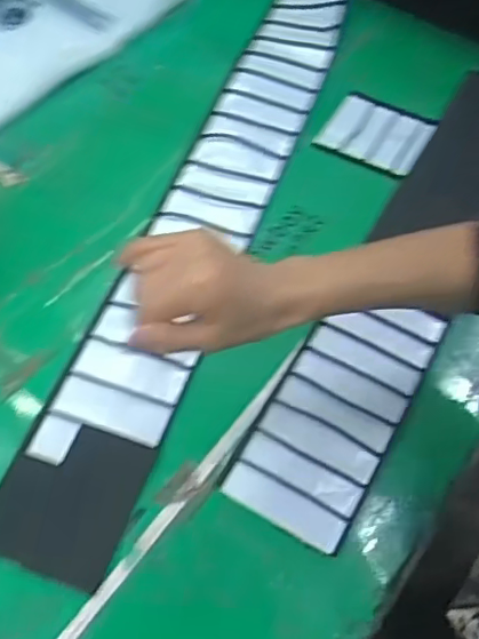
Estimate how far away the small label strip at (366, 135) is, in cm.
71.5
